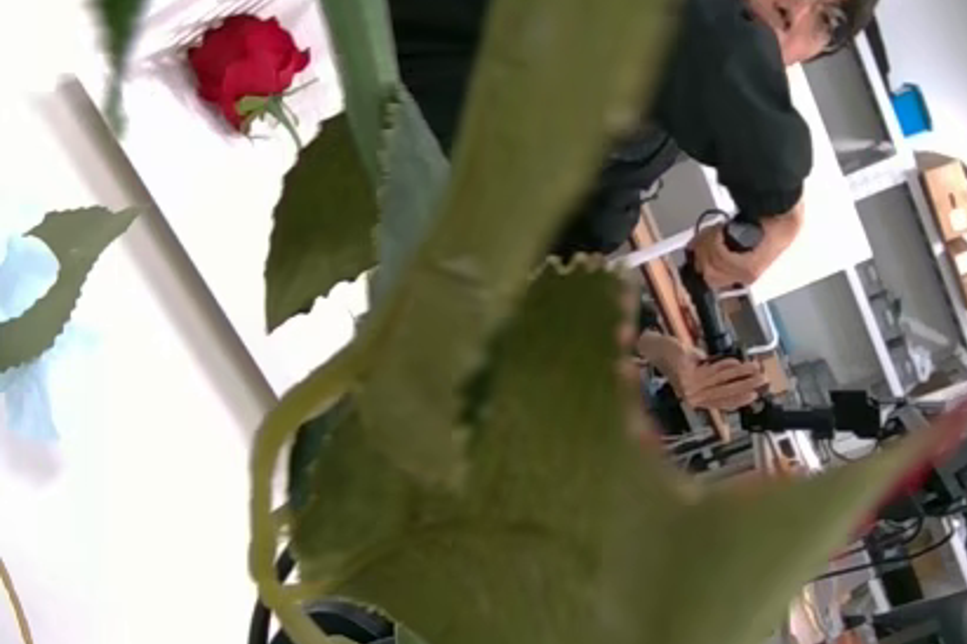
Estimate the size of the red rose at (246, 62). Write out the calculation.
Real size ≈ 8.0 cm
Edges: (208, 101), (281, 28)
Apparent size = √((281 − 208)² + (101 − 28)²) = 103 px
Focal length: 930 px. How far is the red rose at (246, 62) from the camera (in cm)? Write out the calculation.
Depth = focal length × real size / apparent size = 930 × 8.0 / 103 = 72.2 cm
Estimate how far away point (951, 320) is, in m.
5.040
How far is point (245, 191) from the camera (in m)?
0.725
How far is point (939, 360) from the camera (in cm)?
510.1
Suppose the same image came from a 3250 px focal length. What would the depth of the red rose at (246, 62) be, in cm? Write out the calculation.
Depth = focal length × real size / apparent size = 3250 × 8.0 / 103 = 252.4 cm
